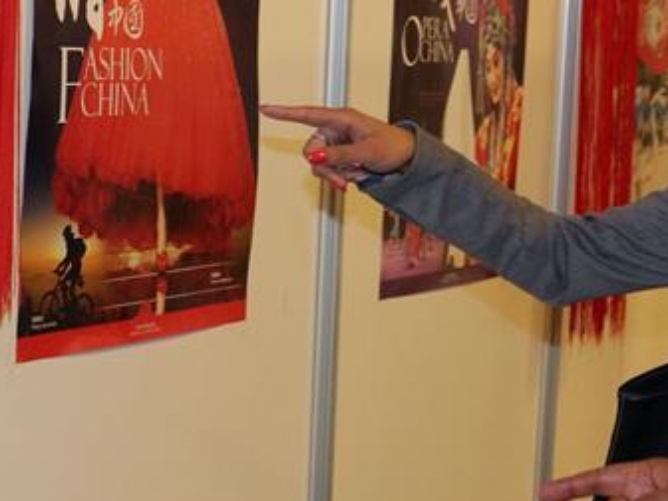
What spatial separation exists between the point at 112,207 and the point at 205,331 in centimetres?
26

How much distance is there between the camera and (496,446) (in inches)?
117

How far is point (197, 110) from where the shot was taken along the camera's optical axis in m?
2.05

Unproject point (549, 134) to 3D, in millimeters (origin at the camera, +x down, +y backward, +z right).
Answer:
(-205, -3033, 381)

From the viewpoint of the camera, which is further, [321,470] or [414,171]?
[321,470]

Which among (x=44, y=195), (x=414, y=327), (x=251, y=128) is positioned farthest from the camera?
(x=414, y=327)

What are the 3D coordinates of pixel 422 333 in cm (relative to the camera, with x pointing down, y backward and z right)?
(13, -269, 14)

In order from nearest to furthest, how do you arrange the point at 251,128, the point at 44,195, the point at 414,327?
the point at 44,195, the point at 251,128, the point at 414,327

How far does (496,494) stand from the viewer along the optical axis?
9.85 ft

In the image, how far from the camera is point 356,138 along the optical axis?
199 cm

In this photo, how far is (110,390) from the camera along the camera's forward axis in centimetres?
196

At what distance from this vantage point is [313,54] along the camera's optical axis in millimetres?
2294

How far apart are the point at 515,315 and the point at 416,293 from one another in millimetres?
396

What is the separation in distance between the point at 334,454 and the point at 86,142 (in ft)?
2.53

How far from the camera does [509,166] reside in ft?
9.45

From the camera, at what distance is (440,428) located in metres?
2.79

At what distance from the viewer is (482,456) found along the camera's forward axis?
9.63ft

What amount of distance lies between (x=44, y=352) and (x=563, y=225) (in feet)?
2.20

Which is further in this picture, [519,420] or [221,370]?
[519,420]

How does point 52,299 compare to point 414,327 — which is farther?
point 414,327

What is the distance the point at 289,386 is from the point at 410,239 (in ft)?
1.23

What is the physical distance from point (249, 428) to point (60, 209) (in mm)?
518

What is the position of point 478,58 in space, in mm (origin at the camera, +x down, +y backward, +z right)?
(-305, -2732, 229)
